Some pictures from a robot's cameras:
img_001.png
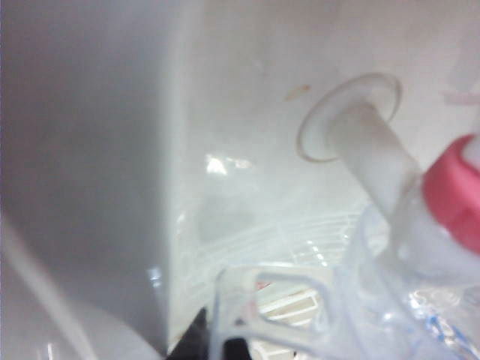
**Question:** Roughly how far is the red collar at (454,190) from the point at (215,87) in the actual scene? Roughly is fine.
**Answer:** 0.05m

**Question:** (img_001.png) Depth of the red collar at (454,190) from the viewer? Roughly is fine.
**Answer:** 0.06m

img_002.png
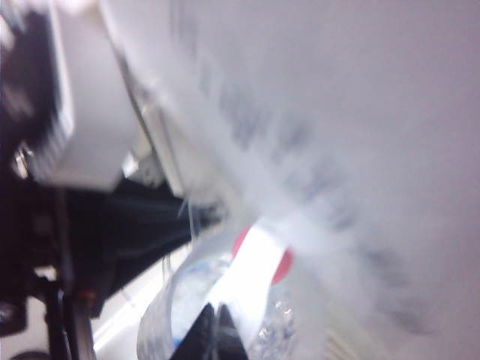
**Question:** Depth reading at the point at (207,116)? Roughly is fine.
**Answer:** 0.09m

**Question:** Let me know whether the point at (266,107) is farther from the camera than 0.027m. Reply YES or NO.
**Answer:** YES

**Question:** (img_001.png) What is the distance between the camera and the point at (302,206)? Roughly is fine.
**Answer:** 0.13m

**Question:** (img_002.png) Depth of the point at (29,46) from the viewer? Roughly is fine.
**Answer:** 0.11m

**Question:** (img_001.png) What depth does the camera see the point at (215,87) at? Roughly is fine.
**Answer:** 0.08m

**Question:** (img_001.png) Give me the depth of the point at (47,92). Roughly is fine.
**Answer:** 0.07m

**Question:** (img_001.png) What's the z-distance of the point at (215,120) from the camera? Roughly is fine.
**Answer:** 0.08m

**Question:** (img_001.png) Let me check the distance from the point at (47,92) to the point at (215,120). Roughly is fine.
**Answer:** 0.04m

